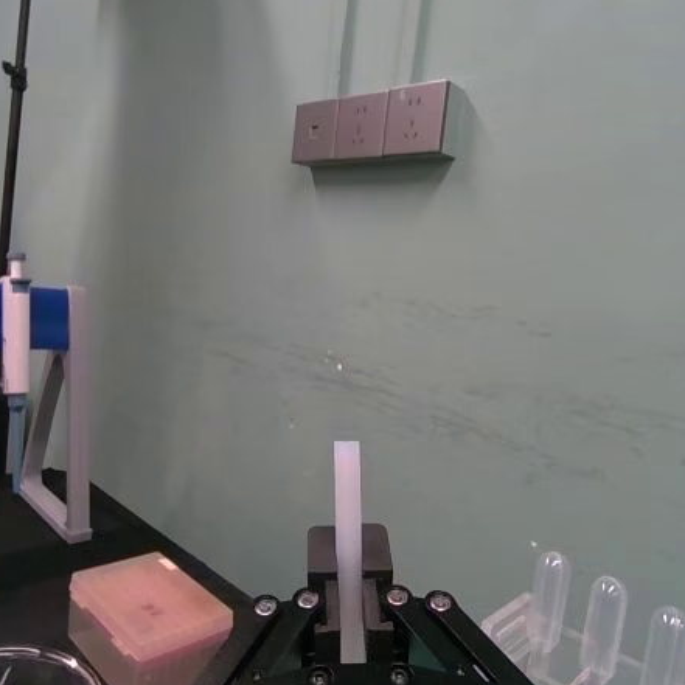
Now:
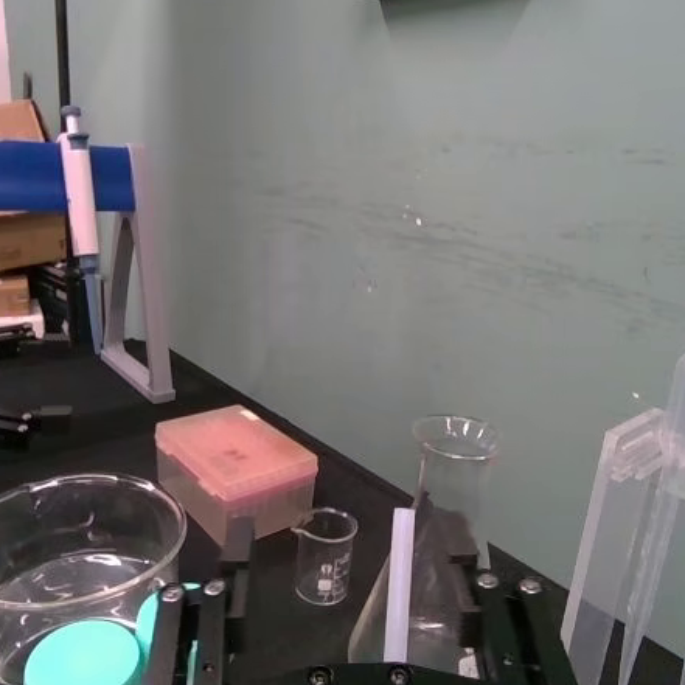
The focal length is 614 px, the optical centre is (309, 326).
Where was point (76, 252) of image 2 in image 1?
[5, 388]
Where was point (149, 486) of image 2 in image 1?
[71, 662]
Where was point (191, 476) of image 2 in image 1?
[105, 632]
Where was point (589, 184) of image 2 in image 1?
[489, 347]
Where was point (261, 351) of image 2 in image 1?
[181, 480]
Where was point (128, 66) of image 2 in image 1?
[70, 191]
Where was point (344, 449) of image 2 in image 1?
[259, 586]
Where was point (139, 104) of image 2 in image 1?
[77, 228]
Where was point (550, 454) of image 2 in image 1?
[458, 599]
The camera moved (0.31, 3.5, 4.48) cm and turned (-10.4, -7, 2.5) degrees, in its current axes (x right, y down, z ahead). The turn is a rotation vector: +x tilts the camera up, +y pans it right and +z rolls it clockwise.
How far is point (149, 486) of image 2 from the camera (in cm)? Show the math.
Match in image 1: (71, 662)
Lens distortion: small
Corrected for the turn = (71, 662) rotated by (10.4, 7, -2.5) degrees = (179, 527)
Shift in y = 527 - 486 = 41 px
Pixels from centre = 527 - 326 = 201 px
Depth = (focal length × move down - pixels from centre × move ahead) / shift = (614 × 3.5 - 201 × 4.48) / 41 = (2149 - 900.48) / 41 = 1248.52 / 41 = 30.5 cm
